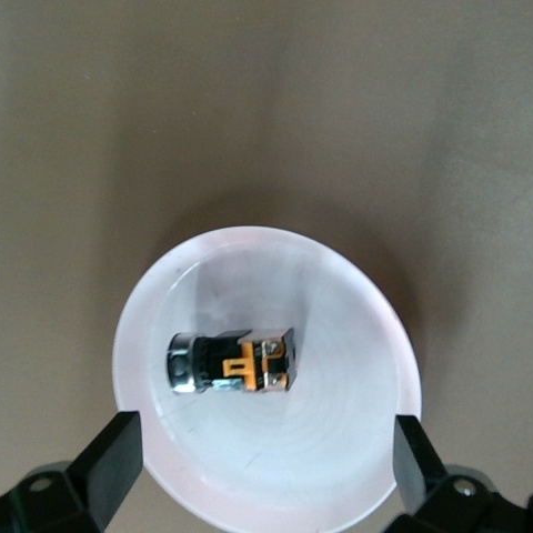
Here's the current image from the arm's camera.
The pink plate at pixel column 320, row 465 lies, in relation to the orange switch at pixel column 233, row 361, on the right side of it in the image.
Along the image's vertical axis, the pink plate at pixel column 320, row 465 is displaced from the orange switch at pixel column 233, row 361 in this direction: down.
